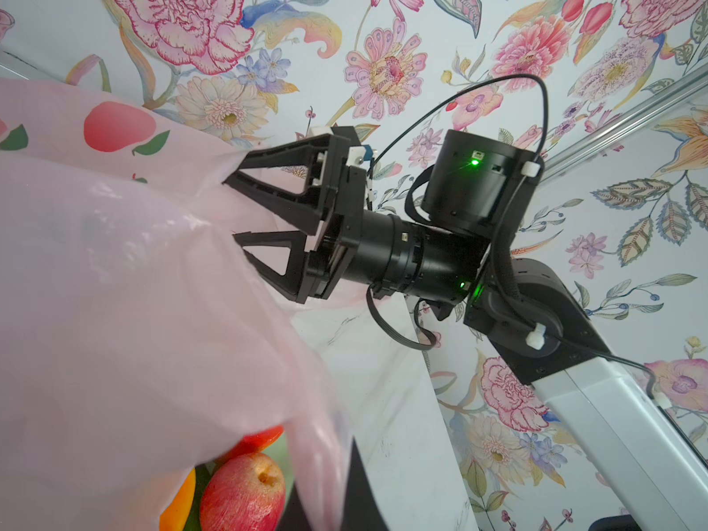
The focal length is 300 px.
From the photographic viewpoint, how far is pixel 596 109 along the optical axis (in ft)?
2.215

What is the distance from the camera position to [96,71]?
0.369 meters

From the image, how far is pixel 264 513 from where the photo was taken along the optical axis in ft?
0.702

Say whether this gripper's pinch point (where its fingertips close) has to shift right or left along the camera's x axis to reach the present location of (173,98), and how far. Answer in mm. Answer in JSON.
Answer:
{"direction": "left", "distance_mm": 267}

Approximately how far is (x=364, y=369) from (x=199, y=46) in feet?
1.825

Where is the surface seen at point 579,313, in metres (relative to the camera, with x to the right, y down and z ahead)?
(0.148, 0.029, 0.210)

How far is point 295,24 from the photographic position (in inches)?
15.87

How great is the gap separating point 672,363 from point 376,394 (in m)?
0.542

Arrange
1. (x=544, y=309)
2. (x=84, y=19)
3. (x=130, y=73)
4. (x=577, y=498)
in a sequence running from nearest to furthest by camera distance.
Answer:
(x=544, y=309), (x=84, y=19), (x=130, y=73), (x=577, y=498)

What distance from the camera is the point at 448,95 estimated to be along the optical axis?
56.6cm

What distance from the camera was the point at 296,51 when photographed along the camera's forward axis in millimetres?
432

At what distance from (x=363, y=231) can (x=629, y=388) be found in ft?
0.647

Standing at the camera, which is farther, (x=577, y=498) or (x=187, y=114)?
(x=577, y=498)

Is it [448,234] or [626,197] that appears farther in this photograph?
[626,197]

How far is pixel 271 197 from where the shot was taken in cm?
17.9

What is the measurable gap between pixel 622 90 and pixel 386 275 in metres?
0.754

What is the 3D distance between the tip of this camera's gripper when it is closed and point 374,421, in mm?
490

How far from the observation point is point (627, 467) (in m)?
0.221

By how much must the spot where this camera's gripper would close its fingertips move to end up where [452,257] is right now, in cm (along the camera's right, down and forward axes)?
(8.2, -5.5, 13.9)

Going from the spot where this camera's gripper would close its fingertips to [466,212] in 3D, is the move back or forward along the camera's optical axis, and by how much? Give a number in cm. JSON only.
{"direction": "forward", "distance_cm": 11.8}

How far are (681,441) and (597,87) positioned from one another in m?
0.662

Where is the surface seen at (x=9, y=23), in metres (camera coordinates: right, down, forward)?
(-0.402, -0.264, 0.309)

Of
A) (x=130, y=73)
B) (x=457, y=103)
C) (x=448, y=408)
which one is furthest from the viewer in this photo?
(x=448, y=408)

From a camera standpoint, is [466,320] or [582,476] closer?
[466,320]

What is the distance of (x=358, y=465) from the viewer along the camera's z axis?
0.236 ft

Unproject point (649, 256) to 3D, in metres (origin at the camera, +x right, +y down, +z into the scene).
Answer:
(0.590, -0.018, 0.648)

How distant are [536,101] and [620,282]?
389mm
